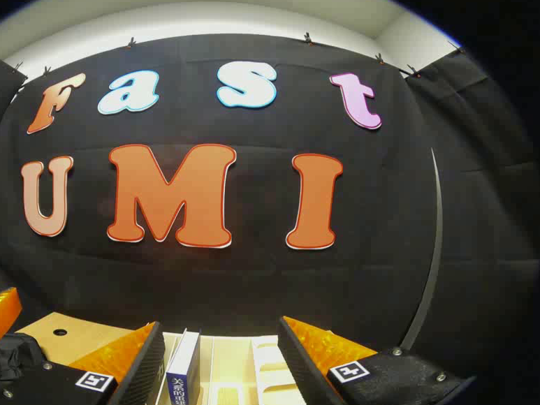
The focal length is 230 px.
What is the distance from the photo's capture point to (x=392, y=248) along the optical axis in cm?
67.5

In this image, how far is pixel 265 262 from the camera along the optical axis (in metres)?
0.578

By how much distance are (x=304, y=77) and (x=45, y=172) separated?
90.3 centimetres

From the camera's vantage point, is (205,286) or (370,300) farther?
(370,300)

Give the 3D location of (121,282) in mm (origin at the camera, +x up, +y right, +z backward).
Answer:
(-264, -425, -506)

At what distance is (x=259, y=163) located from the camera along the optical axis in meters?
0.559

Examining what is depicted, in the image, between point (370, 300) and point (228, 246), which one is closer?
point (228, 246)

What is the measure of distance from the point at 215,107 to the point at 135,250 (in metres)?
0.498

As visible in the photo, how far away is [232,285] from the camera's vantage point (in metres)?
0.568

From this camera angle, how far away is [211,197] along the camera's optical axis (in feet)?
1.749

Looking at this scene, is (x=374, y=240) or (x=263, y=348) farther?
(x=374, y=240)

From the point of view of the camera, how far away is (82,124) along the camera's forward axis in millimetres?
465

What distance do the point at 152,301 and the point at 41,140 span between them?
29.00 inches

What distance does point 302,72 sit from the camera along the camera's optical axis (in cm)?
61.7

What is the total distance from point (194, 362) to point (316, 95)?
2.646 ft

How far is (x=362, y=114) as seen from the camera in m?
0.655

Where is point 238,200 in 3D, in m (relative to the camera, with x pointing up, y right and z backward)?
(0.005, -0.077, -0.550)
